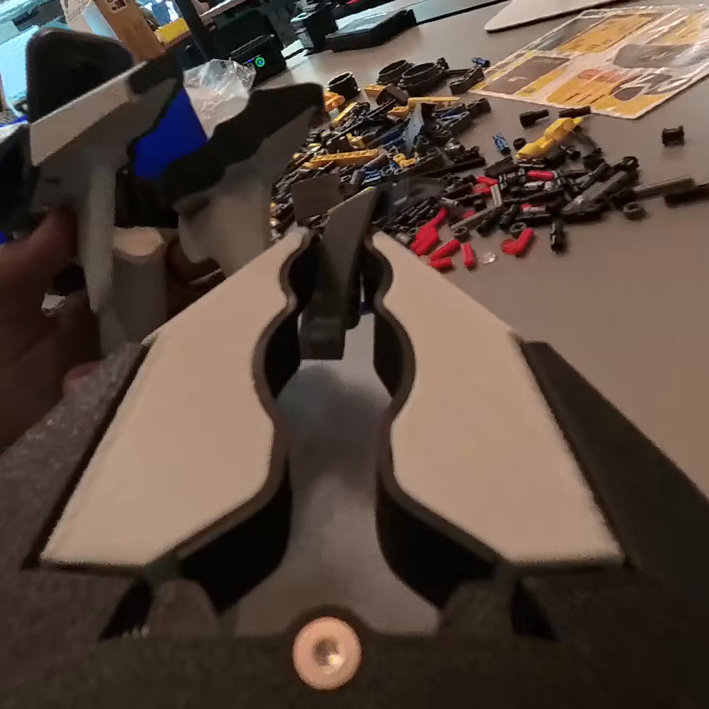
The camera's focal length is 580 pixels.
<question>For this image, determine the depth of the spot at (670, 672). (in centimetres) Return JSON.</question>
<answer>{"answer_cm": 5.9}</answer>
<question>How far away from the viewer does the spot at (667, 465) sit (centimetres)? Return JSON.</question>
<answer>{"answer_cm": 7.8}</answer>
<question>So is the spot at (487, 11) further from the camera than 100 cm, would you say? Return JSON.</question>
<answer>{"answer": false}</answer>
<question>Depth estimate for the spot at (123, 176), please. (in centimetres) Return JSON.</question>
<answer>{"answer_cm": 22.5}</answer>
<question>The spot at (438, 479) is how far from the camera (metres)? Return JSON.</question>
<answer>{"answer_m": 0.076}</answer>
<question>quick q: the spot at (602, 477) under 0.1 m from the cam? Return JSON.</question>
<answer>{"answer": true}</answer>
